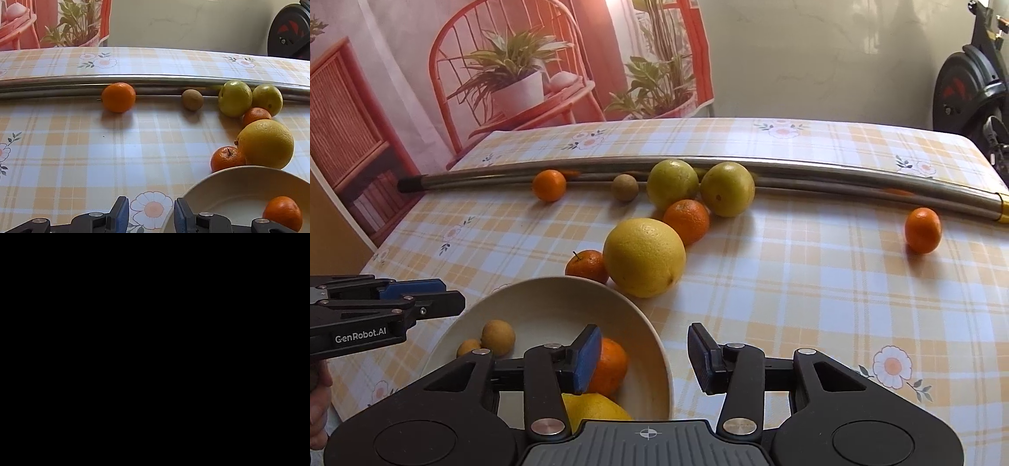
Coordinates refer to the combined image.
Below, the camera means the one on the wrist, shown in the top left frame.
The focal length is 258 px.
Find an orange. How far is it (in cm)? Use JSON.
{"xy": [118, 97], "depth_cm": 29.3}
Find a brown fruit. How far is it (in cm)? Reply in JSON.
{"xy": [191, 99], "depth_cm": 31.7}
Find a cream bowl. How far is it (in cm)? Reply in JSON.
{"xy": [227, 181], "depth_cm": 22.4}
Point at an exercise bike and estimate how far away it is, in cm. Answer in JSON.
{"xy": [308, 26], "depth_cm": 98.8}
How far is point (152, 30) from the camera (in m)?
1.344
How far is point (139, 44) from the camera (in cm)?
138.8
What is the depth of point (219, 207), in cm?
21.8
